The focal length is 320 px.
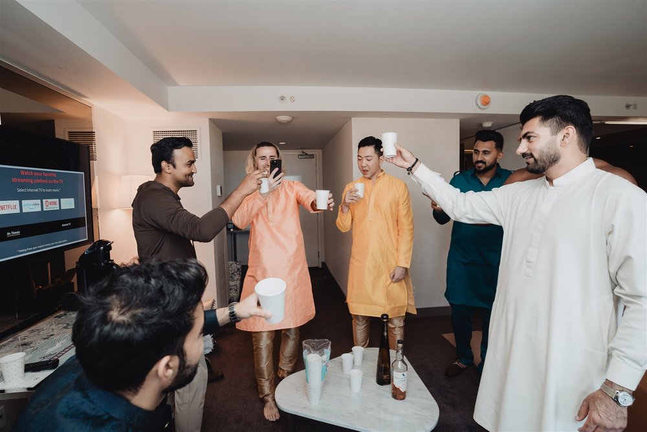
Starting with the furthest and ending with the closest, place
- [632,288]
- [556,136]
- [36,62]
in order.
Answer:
[36,62] → [556,136] → [632,288]

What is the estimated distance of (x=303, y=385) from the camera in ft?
5.37

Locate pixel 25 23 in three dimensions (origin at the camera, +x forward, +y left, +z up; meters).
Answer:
(1.44, 1.33, 0.86)

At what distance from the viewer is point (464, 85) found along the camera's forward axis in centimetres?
313

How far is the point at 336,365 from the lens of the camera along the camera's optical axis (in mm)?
1805

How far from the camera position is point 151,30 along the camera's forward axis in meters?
1.95

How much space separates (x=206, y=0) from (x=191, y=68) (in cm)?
100

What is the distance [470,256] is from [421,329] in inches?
47.7

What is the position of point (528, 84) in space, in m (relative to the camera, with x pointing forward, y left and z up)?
(3.12, -1.99, 1.27)

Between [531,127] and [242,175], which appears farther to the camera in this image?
[242,175]

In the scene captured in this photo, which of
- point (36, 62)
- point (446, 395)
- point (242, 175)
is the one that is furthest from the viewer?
point (242, 175)

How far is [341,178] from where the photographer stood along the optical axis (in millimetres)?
4008

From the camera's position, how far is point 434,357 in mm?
2715

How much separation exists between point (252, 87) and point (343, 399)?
2.67m

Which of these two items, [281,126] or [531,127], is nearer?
[531,127]

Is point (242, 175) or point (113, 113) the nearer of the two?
point (113, 113)

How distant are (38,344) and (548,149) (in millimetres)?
2478

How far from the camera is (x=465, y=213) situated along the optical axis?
1499 millimetres

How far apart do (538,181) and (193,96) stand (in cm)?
284

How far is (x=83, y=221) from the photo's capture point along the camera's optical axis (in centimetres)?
229

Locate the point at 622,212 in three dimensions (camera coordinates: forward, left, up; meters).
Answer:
(1.02, -0.95, 0.01)

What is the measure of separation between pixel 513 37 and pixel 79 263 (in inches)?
120

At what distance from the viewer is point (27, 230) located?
5.79 ft
